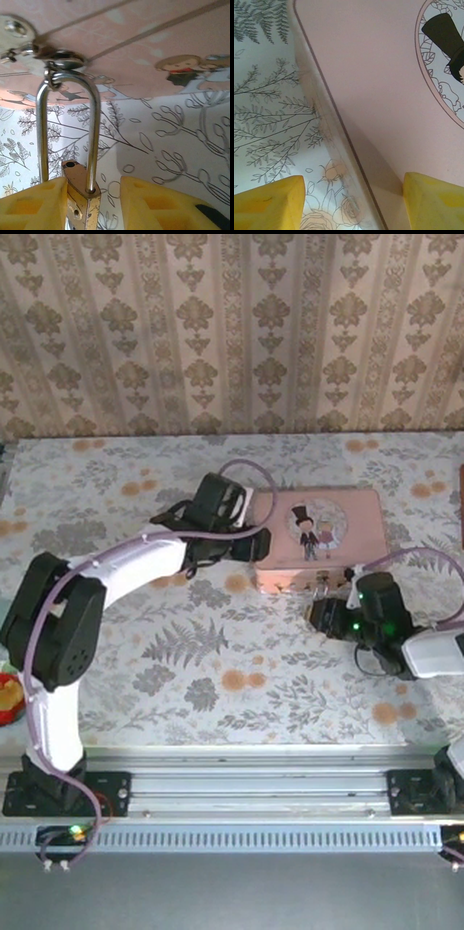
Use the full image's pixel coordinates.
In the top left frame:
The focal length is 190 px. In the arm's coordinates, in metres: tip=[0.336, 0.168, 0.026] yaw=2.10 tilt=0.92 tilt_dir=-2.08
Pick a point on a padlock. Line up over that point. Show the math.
Padlock: at (81, 203)
Going straight down, the gripper lands at: (94, 186)
Gap right in the image ≈ -0.005 m
Gap up in the image ≈ -0.008 m
Image right, in the arm's axes = (cos(yaw), sin(yaw)) = (cos(2.10), sin(2.10)) = (-0.505, 0.863)
Image up, in the arm's axes = (-sin(yaw), cos(yaw)) = (-0.863, -0.505)
Move = gap right × image right + gap up × image up = -0.005 × (-0.505, 0.863) + (-0.008) × (-0.863, -0.505) = (0.009, 0.000) m
New position = tip + move = (0.336, 0.168) + (0.009, 0.000) = (0.345, 0.168) m
Distance to move = √(0.009² + 0.000²) = 0.009 m
Already lined up (within 0.02 m)? 0.009 < 0.02, so yes
